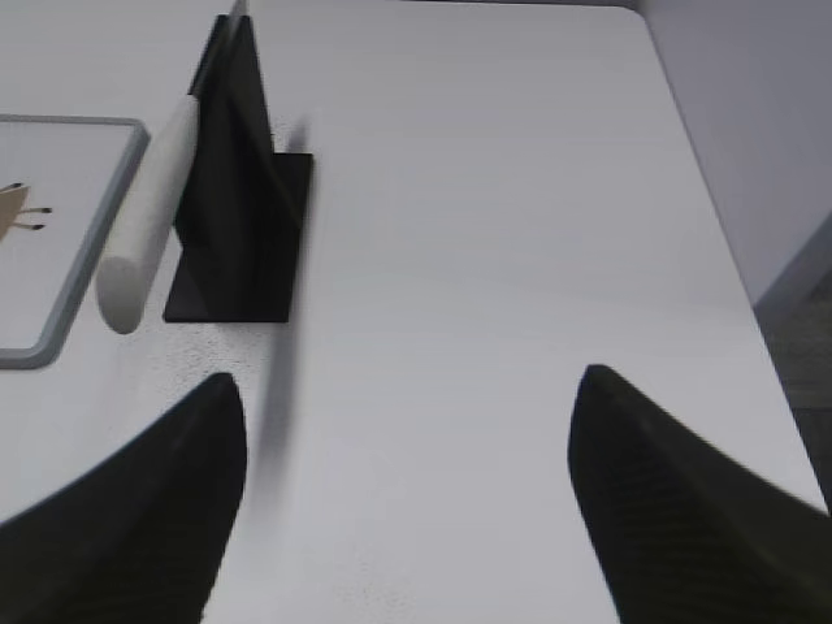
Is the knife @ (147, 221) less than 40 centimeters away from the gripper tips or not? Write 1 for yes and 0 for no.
1

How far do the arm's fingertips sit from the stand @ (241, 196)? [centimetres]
30.7 centimeters.

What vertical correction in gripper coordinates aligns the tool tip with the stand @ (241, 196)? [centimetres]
Down: 3.9 centimeters.

